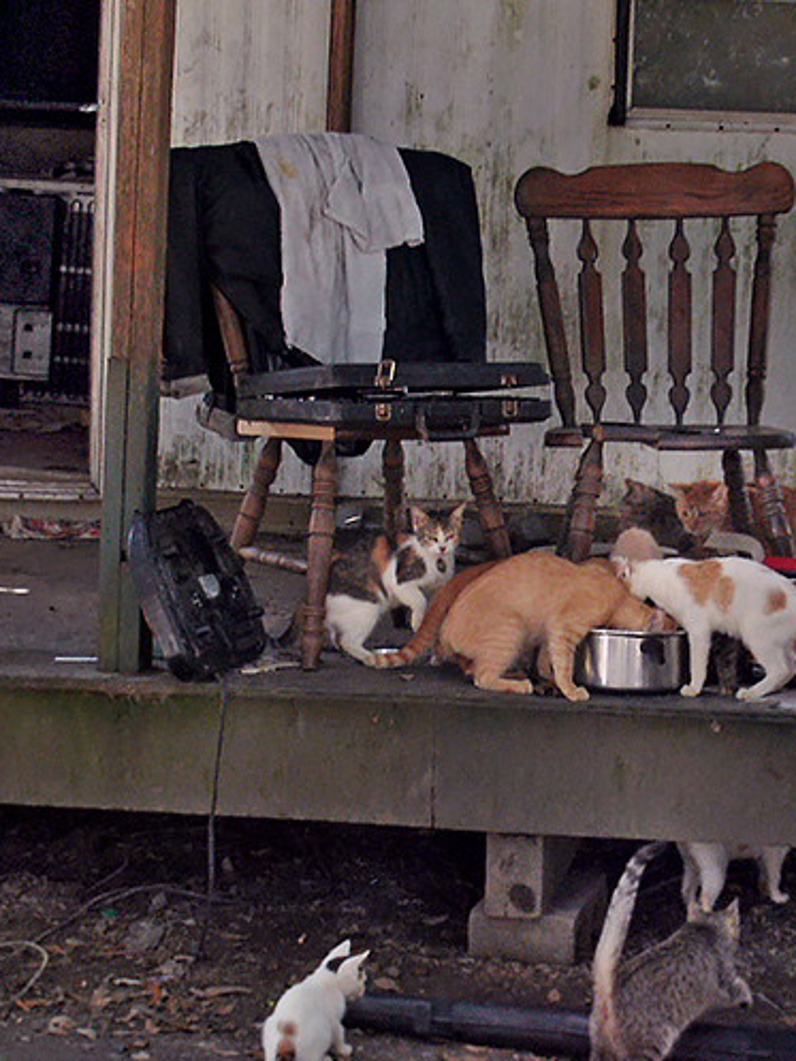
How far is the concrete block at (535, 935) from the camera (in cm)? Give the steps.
Edges: (466, 936), (607, 897)
Real size ≈ 31.7 cm
Size in pixels = √((607 - 466)² + (936 - 897)²) = 146 px
Focal length ≈ 1670 px
Distance from the camera = focal length · real size / size in pixels = 1670 · 31.7 / 146 = 362.6 cm
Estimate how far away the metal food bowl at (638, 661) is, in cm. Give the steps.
Edges: (575, 659), (688, 661)
Real size ≈ 24.0 cm
Size in pixels = √((688 - 575)² + (661 - 659)²) = 113 px
Distance from the camera = focal length · real size / size in pixels = 1670 · 24.0 / 113 = 354.7 cm
